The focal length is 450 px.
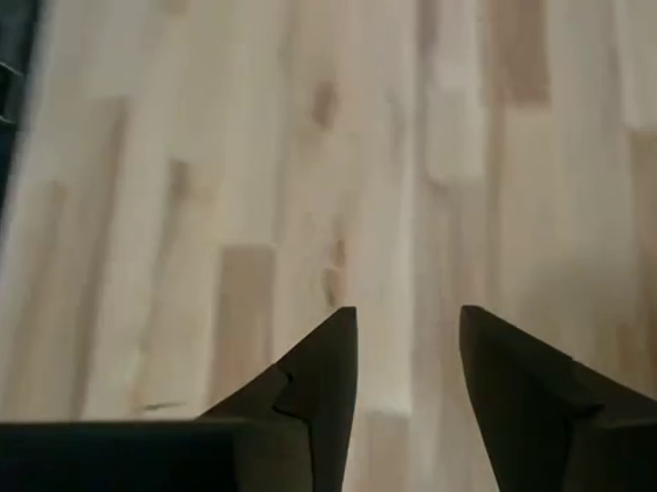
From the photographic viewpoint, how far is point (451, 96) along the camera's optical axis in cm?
29.5

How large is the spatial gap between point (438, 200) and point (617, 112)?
12.6 cm

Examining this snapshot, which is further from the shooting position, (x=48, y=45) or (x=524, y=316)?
(x=48, y=45)

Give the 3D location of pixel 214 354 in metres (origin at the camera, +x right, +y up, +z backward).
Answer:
(-0.075, -0.072, -0.302)

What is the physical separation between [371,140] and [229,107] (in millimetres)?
113

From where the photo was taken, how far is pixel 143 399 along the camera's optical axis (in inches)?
12.17

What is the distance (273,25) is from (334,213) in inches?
6.30

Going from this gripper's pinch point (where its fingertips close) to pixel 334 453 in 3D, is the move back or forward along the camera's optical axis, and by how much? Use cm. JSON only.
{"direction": "back", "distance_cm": 3.3}

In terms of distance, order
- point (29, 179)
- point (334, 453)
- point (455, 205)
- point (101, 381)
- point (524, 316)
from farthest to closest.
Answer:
point (29, 179)
point (101, 381)
point (455, 205)
point (524, 316)
point (334, 453)

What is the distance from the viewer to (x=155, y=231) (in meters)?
0.333

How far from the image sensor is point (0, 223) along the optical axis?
0.369m

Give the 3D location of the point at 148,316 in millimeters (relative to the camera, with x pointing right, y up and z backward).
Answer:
(-124, -49, -320)

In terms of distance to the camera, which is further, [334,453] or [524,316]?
[524,316]

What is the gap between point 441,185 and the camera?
0.284 meters

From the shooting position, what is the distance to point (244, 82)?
339 millimetres

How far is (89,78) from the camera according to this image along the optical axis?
377 mm

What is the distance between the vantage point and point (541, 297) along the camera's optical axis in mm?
255

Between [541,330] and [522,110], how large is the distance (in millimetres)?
143

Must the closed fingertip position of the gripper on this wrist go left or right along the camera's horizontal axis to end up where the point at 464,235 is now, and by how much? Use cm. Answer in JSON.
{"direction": "right", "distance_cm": 6.5}

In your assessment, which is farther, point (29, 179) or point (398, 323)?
point (29, 179)

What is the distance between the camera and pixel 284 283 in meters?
0.299

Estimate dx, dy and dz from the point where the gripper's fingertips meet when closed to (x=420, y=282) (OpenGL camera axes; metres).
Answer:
(0.037, -0.003, -0.168)

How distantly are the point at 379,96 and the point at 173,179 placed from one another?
162 mm

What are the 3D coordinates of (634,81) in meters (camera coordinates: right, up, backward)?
(0.196, 0.106, -0.265)

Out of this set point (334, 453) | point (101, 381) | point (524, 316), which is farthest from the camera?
point (101, 381)

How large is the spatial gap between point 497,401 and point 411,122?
248 mm

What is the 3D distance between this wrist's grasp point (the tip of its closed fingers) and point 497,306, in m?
0.174
